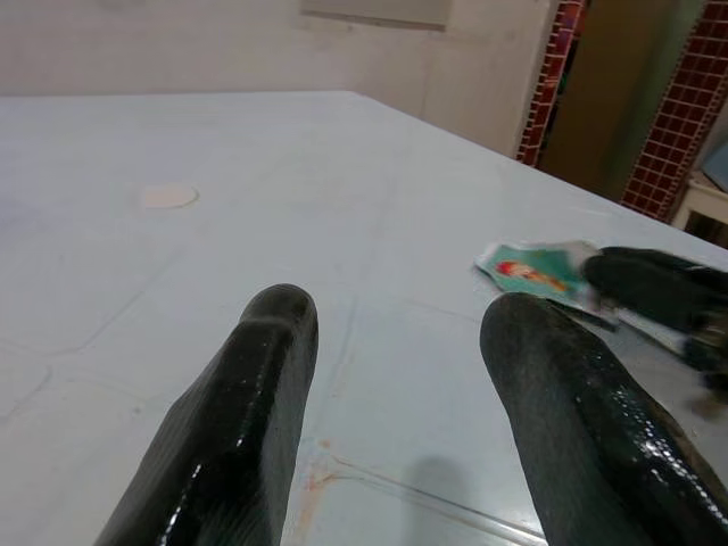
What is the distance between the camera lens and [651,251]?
25.7 cm

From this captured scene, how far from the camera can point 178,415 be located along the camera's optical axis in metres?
0.064

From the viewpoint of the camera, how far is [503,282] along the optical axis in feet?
0.956

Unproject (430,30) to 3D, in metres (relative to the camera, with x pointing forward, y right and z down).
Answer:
(0.883, 0.122, -0.461)

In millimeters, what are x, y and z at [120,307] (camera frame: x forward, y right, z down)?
(241, -130, 20)

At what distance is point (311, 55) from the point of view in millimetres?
840

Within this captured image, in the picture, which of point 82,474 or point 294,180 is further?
point 294,180

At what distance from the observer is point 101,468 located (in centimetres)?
16.4

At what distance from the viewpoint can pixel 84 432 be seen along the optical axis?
175 millimetres

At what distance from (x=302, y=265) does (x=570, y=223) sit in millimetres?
244

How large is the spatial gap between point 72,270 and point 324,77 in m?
0.695

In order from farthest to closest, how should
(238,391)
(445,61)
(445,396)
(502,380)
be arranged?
(445,61)
(445,396)
(502,380)
(238,391)

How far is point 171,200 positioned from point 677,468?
368 millimetres

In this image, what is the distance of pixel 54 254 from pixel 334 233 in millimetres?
178

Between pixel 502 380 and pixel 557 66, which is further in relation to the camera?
pixel 557 66

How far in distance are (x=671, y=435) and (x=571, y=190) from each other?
0.464 m

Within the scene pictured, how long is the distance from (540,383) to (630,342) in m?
0.216

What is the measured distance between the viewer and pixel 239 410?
0.199 feet

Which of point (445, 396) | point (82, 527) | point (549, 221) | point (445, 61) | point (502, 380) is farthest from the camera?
point (445, 61)

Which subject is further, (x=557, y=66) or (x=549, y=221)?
(x=557, y=66)

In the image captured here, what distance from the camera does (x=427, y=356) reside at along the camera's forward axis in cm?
22.7

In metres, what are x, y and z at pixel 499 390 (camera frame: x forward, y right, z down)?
(0.100, 0.029, 0.026)

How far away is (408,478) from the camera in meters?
0.170
